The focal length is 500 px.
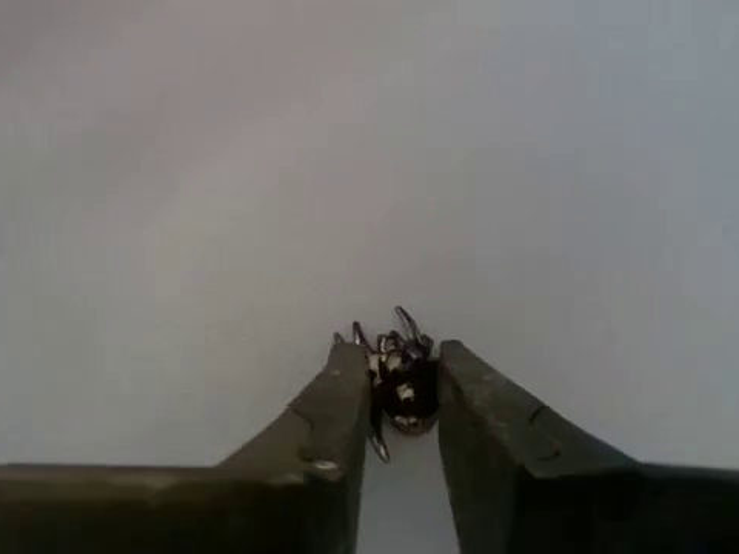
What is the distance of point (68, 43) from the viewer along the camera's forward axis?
4.72 inches

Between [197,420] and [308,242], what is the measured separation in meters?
0.045

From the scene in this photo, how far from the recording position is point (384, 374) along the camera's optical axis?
0.096 m

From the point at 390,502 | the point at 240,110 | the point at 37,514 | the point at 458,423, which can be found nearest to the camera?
the point at 37,514

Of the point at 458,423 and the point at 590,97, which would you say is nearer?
the point at 458,423

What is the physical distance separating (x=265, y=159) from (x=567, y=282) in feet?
0.244

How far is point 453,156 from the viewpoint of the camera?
12.0 cm

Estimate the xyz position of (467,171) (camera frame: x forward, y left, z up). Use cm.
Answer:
(11.9, -2.3, 2.5)

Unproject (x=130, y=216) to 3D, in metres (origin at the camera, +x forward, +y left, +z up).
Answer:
(0.111, 0.055, 0.014)

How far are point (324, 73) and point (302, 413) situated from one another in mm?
87

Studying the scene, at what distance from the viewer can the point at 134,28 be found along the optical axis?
0.401 feet

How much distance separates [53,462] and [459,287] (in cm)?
9.4

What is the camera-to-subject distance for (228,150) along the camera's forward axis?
0.116 meters

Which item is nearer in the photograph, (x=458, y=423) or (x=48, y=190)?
(x=458, y=423)

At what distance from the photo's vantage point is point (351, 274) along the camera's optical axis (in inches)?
4.37

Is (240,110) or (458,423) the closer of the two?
(458,423)

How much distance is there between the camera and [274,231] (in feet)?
0.368

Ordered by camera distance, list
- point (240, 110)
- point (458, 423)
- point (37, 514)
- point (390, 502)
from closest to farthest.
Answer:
1. point (37, 514)
2. point (458, 423)
3. point (390, 502)
4. point (240, 110)

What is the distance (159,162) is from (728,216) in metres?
0.133

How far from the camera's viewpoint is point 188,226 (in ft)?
0.364

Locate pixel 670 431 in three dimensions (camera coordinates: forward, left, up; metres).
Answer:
(0.108, -0.063, -0.032)

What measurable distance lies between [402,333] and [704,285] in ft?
0.225

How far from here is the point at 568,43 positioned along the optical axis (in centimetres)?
12.9
